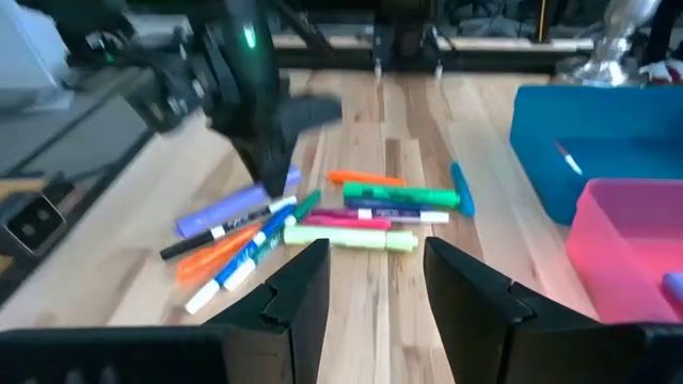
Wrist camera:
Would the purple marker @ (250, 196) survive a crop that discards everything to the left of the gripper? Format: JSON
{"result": "no"}
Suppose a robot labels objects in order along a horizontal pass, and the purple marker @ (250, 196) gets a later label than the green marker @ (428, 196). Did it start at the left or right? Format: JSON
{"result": "right"}
